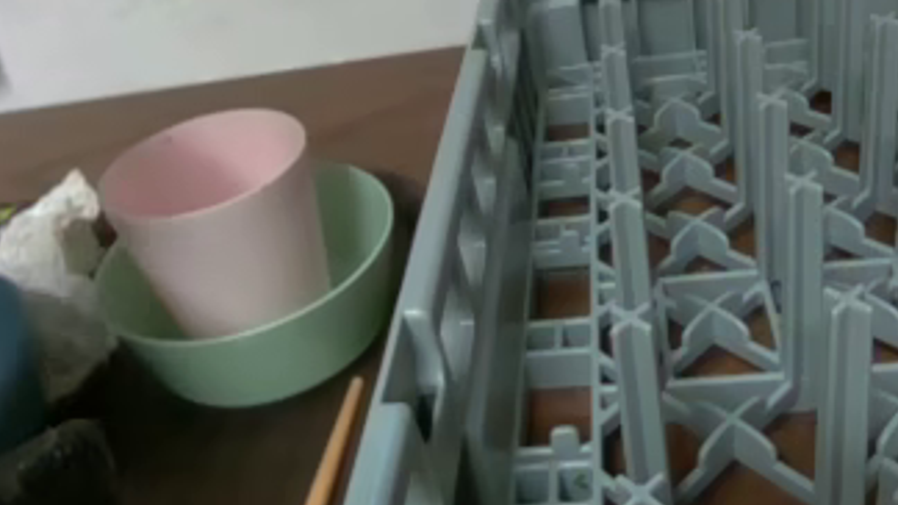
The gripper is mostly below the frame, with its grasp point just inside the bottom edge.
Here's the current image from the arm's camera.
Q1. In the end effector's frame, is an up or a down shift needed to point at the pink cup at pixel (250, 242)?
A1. Down.

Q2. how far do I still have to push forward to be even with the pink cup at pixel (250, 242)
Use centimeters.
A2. 19.8 cm.

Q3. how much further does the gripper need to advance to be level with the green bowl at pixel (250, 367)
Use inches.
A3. 7.3 in.

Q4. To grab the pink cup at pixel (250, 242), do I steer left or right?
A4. Left.

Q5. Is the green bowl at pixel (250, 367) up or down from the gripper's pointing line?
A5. Down.

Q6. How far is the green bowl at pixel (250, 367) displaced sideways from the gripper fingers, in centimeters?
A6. Left by 10.3 cm.

